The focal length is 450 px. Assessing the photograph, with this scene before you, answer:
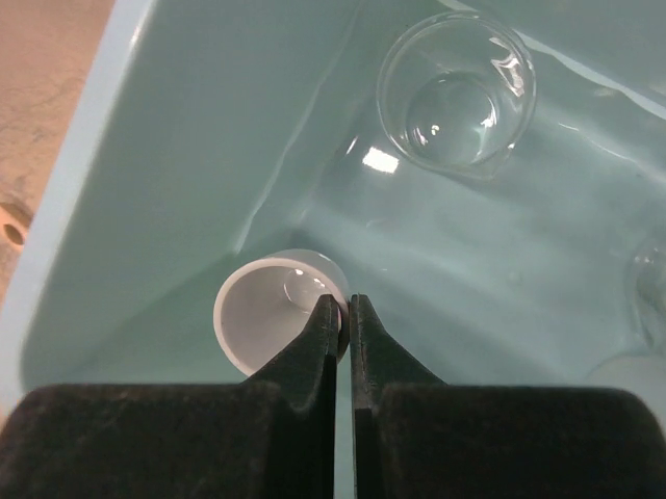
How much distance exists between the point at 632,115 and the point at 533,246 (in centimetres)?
7.6

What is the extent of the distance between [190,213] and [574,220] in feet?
0.593

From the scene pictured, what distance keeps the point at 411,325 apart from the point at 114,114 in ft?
0.602

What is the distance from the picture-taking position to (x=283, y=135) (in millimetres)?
207

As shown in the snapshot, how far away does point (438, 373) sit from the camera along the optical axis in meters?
0.250

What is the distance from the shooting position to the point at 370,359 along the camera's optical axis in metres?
0.090

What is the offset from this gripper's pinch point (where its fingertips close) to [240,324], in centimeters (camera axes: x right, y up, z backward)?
(-3.5, -0.8, -0.4)

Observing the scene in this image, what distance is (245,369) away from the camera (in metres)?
0.149

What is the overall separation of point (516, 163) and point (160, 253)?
17.0 centimetres

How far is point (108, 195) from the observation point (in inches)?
5.14

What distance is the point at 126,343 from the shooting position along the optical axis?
0.574 ft

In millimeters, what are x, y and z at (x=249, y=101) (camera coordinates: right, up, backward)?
(-30, 54, -165)

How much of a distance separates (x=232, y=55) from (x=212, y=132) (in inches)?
1.05

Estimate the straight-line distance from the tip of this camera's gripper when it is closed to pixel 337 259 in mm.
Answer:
106

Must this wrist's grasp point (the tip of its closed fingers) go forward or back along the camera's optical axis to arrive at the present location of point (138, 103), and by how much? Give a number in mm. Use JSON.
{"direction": "back", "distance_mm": 28}

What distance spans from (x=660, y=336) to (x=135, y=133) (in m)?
0.247

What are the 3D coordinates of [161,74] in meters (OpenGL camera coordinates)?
(-0.046, 0.047, -0.122)

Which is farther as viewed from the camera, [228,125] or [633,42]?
[633,42]

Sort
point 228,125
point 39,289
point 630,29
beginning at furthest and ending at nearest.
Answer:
point 630,29, point 228,125, point 39,289

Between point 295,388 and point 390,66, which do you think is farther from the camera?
point 390,66

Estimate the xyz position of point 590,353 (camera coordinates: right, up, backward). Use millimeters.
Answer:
(134, -55, -229)

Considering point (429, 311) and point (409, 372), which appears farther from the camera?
point (429, 311)

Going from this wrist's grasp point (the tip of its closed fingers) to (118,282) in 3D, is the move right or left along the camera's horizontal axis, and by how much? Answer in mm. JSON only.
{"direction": "left", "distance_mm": 77}

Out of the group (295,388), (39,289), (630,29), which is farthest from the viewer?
(630,29)

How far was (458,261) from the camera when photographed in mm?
238

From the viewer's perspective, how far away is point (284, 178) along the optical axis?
23.0cm

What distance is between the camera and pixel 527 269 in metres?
0.230
